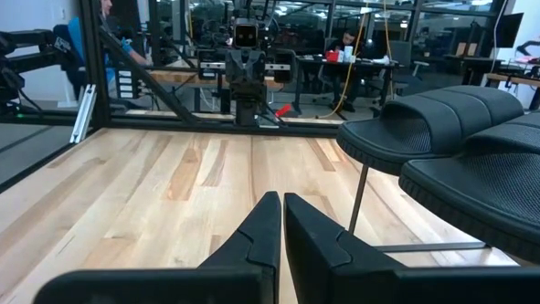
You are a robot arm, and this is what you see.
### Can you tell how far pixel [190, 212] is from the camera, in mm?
421

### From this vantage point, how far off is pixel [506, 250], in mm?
144

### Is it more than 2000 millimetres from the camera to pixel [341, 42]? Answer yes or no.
yes

